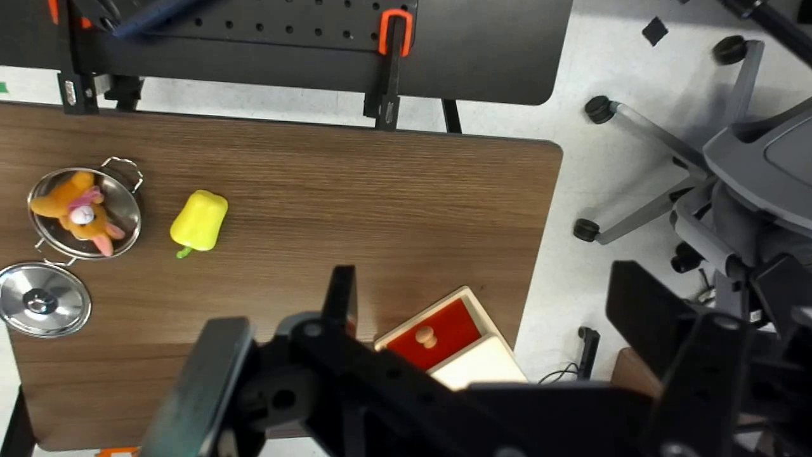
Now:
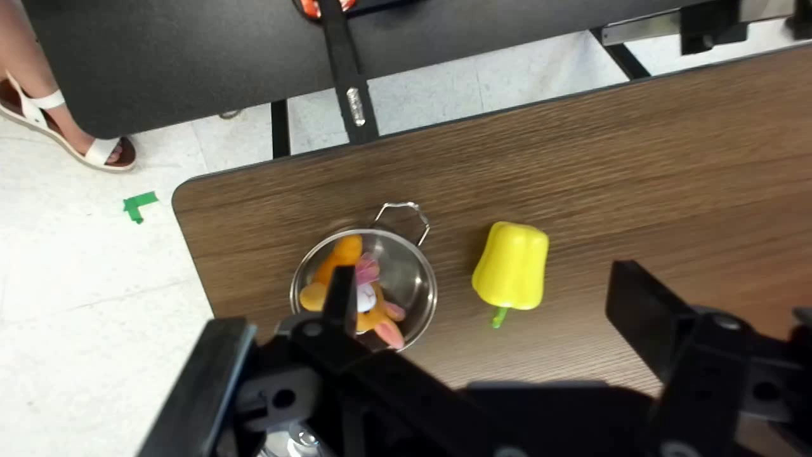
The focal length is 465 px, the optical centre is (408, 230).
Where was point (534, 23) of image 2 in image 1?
[230, 71]
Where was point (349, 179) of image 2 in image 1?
[95, 132]
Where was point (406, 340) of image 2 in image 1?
[115, 252]
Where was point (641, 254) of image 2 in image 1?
[304, 236]
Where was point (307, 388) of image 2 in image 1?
on the gripper
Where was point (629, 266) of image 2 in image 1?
on the gripper
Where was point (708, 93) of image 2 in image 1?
[355, 145]
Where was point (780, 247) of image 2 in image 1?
[399, 254]
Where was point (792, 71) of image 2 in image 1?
[410, 147]
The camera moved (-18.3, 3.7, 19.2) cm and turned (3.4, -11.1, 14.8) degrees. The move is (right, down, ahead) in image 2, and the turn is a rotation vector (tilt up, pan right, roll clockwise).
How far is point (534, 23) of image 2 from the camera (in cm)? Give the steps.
Match in image 1: (230, 71)
Lens distortion: small
With the camera's turn undone = (230, 71) rotated by (-3.4, 11.1, -14.8) degrees = (300, 145)
Shift in x = 300 - 534 = -234 px
Pixels from centre = 300 - 408 = -108 px
Depth = (focal length * move right - pixels from centre * move ahead) / shift = (465 * (-18.3) - (-108) * 19.2) / (-234) = (-8509.5 - (-2073.6)) / (-234) = -6435.9 / (-234) = 27.5 cm
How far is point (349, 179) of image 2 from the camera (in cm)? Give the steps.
Match in image 1: (95, 132)
Lens distortion: small
With the camera's turn undone = (95, 132) rotated by (-3.4, 11.1, -14.8) degrees = (203, 232)
Shift in x = 203 - 349 = -146 px
Pixels from centre = 203 - 408 = -205 px
Depth = (focal length * move right - pixels from centre * move ahead) / shift = (465 * (-18.3) - (-205) * 19.2) / (-146) = (-8509.5 - (-3936)) / (-146) = -4573.5 / (-146) = 31.3 cm
